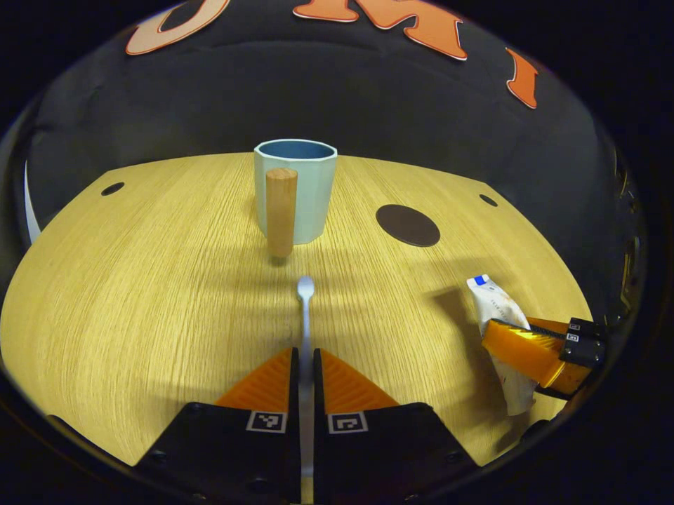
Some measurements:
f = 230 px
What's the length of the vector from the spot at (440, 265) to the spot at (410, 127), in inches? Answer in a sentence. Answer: The distance of the spot at (440, 265) from the spot at (410, 127) is about 15.1 in.
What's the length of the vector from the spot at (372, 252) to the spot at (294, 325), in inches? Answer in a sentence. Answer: The distance of the spot at (372, 252) from the spot at (294, 325) is about 4.9 in.
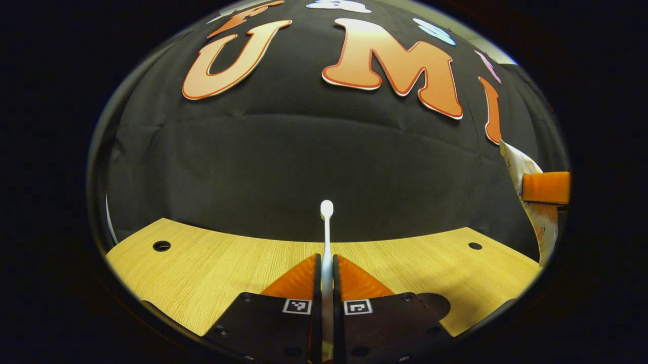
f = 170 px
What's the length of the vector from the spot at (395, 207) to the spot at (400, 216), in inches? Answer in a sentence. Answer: The distance of the spot at (395, 207) from the spot at (400, 216) is about 1.5 in.
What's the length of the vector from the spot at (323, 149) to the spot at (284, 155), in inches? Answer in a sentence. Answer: The distance of the spot at (323, 149) from the spot at (284, 155) is about 3.2 in.
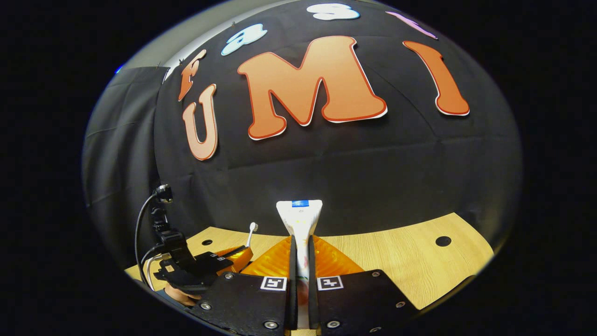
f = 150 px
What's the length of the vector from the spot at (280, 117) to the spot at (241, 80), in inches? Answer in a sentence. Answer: The distance of the spot at (280, 117) from the spot at (241, 80) is about 8.2 in.
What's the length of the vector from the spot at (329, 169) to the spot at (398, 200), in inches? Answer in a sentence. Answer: The distance of the spot at (329, 169) from the spot at (398, 200) is about 8.0 in.
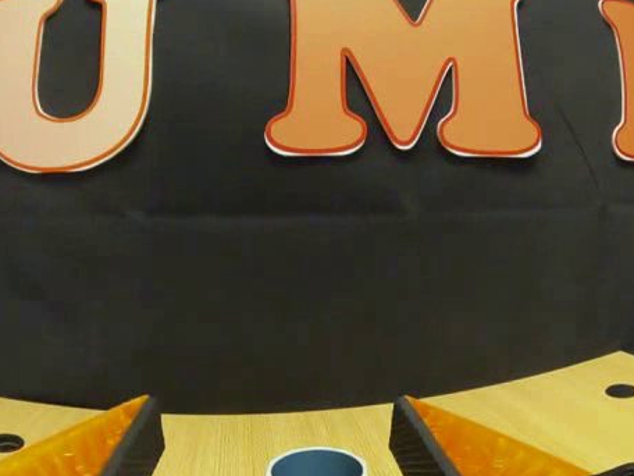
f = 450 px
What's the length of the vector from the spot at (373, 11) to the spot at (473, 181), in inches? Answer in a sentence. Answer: The distance of the spot at (373, 11) from the spot at (473, 181) is about 11.5 in.
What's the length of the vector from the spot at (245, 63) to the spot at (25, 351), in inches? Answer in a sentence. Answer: The distance of the spot at (245, 63) from the spot at (25, 351) is about 21.9 in.
